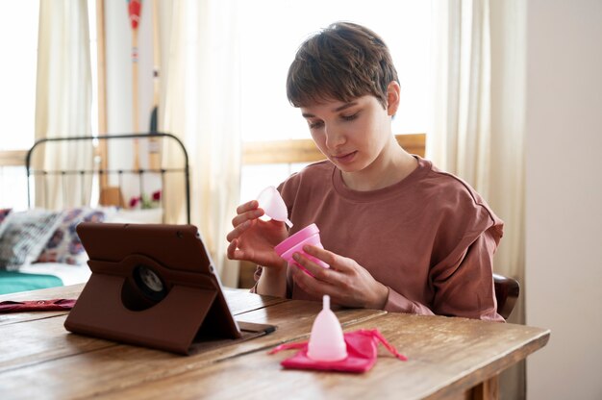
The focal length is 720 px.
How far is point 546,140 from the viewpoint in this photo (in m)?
2.11

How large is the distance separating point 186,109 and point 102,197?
3.07 ft

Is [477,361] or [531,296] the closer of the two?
[477,361]

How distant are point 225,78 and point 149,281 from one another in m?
2.67

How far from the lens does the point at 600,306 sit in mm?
2061

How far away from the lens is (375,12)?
10.8 feet

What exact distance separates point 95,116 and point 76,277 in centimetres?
162

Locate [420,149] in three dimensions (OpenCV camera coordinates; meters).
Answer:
(0.53, -0.22, 3.20)

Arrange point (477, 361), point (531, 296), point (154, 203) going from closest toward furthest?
point (477, 361) → point (531, 296) → point (154, 203)

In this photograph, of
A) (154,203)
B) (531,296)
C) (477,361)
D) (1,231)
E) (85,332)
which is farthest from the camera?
(154,203)

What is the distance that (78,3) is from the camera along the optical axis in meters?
4.33

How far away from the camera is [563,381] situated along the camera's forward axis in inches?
83.2

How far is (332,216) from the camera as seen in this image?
1543 mm

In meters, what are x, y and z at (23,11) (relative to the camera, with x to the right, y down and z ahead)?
(-1.78, -1.21, 4.63)

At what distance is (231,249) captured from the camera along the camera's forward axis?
1.34 m

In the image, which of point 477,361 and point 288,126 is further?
point 288,126

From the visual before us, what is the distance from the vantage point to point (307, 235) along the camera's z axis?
1155 millimetres

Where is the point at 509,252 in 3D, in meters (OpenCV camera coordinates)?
(0.80, 0.20, 2.75)

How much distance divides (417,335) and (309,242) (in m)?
0.25

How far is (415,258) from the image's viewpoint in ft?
4.56

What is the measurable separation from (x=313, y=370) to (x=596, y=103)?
154 centimetres

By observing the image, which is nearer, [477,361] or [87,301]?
[477,361]

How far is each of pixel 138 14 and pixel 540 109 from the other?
2.79m
